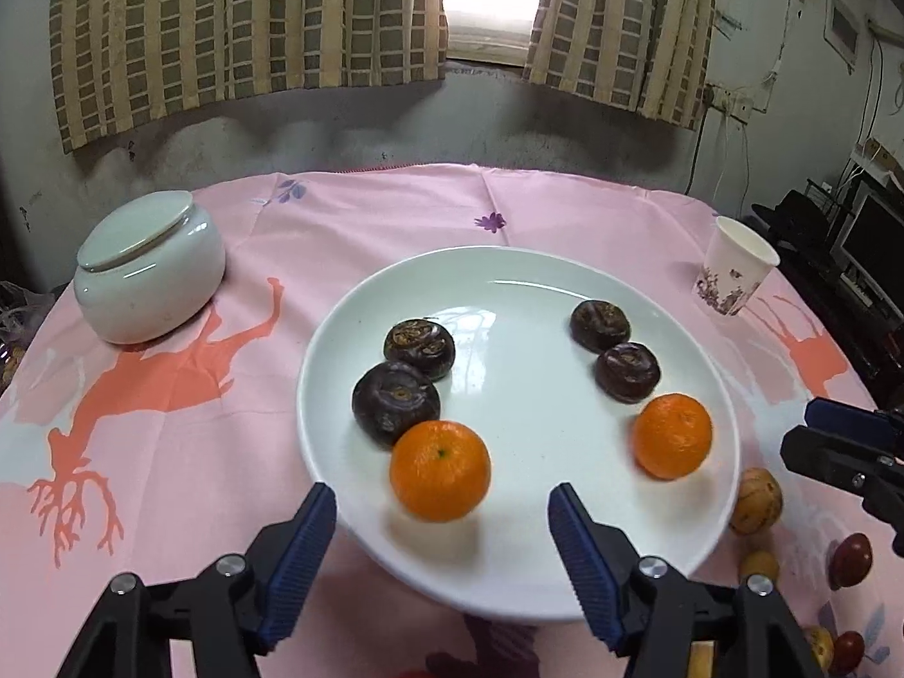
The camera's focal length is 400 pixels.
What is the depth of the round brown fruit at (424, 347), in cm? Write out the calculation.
Real size: about 4.2 cm
Edge pixels: (389, 330), (454, 361)
Size in the image = sqrt((454 - 389)^2 + (361 - 330)^2) = 72 px
Depth = focal length * real size / size in the image = 400 * 4.2 / 72 = 23.3 cm
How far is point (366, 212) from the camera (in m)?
0.358
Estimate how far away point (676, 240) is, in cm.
38.3
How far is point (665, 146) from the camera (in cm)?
79.7
